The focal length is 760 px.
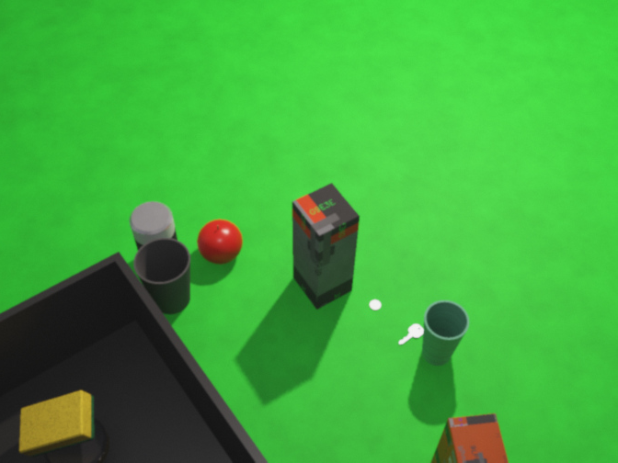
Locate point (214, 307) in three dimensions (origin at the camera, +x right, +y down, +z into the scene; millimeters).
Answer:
(-152, 123, 1244)

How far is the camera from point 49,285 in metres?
1.266

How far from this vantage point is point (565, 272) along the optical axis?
129.0 cm

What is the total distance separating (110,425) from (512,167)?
84.2cm

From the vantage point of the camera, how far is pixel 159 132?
1.472 m

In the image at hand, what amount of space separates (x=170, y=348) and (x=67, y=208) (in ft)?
1.431

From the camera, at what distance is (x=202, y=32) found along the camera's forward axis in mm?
1648

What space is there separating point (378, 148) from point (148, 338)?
1.845 feet

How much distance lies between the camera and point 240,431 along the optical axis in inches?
37.12

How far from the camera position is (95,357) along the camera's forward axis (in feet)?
3.890

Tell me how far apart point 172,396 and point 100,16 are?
36.23 inches

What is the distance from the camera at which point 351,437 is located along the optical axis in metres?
1.114

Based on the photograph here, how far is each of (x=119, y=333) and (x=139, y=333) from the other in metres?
0.031

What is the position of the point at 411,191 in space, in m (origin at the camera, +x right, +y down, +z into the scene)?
(0.188, -0.073, 1.392)

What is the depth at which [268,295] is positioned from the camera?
1.258 m

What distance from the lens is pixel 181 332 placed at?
121.7 centimetres

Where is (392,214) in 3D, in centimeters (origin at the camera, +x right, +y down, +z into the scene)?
(14.9, -3.0, 136.0)

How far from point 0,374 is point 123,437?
19.7cm
